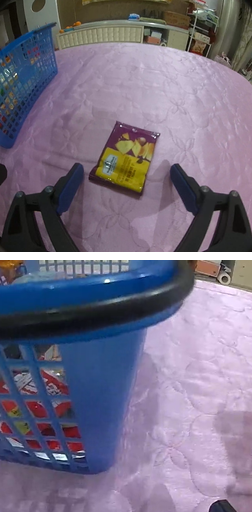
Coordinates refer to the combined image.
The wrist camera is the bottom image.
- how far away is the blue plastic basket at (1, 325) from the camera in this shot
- 2.0 in
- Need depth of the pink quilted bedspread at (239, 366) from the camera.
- 9.6 in
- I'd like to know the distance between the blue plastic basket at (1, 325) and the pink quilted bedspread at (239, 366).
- 9.6 in
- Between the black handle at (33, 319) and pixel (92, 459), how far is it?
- 3.9 in
